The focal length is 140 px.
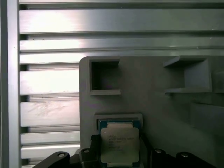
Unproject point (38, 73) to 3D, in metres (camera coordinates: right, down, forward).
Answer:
(-0.095, -0.015, 0.178)

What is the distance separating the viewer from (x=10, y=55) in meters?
0.177

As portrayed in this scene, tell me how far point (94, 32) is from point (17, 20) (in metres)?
0.101

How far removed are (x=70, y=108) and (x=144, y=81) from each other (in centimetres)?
10.0

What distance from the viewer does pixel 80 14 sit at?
0.183 metres

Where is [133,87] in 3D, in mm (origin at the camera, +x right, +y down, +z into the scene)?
(28, 2, 176)

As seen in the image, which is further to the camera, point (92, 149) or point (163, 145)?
point (163, 145)

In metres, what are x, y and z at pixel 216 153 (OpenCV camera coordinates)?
(0.136, 0.089, 0.178)

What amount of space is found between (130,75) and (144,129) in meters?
0.070

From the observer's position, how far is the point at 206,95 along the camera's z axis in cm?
18.0

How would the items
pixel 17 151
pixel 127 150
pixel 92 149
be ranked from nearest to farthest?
pixel 92 149 < pixel 127 150 < pixel 17 151

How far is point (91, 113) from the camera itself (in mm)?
172

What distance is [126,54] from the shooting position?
0.606 feet

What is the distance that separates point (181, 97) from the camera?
7.02 inches

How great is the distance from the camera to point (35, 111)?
0.578 feet

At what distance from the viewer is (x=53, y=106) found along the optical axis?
17.8cm

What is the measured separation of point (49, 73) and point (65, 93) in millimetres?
32

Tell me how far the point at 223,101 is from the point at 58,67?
0.731 ft

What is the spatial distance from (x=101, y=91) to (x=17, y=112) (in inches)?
4.75

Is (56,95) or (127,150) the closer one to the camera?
(127,150)

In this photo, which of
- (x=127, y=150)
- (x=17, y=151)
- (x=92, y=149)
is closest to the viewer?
(x=92, y=149)

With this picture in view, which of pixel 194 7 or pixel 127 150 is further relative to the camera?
pixel 194 7

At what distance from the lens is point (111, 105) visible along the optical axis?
0.173 m
